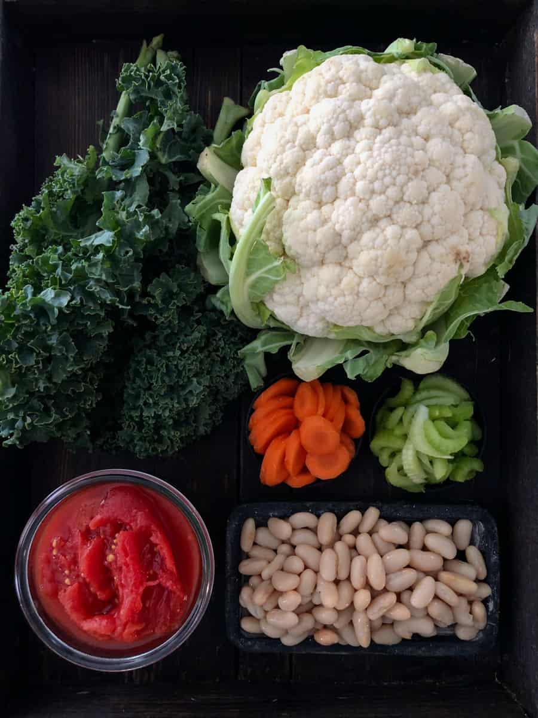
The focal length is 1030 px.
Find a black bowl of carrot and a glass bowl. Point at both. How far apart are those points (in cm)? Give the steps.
Black bowl of carrot: at (304, 430), depth ≈ 57.6 cm
Glass bowl: at (112, 656), depth ≈ 56.3 cm
Difference across the image ≈ 16.2 cm
Depth difference = 57.6 − 56.3 = 1.3 cm
Distance = √(difference across the image² + depth difference²) = √(16.2² + 1.3²) = 16.3 cm
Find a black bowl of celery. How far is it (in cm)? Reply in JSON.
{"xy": [428, 434], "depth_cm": 57.4}
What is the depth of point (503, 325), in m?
0.614
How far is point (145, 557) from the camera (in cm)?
54.9
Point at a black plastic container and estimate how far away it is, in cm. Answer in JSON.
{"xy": [391, 514], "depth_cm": 59.2}
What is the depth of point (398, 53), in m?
0.551
